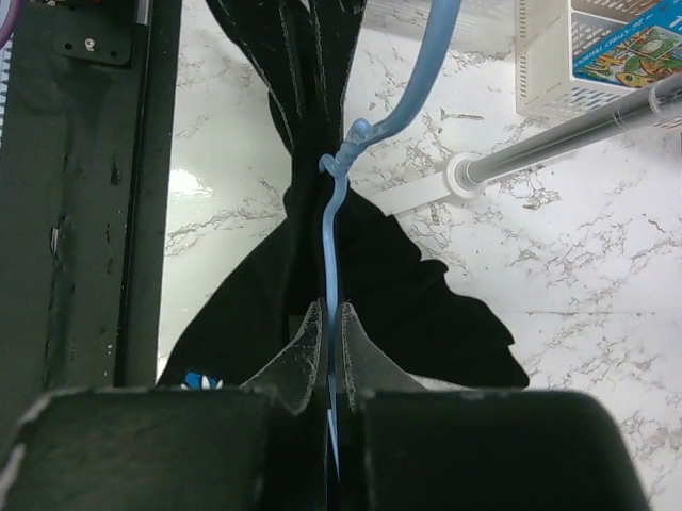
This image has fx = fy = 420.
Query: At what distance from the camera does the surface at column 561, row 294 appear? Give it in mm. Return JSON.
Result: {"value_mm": 538}
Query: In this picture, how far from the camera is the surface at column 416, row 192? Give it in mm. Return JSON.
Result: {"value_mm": 475}
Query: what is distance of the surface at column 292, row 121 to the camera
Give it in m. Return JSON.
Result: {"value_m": 0.151}
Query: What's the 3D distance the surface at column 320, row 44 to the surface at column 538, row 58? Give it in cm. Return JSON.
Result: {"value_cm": 48.6}
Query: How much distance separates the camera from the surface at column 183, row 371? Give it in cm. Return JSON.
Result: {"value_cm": 37.7}
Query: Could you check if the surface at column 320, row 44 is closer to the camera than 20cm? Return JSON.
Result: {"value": true}
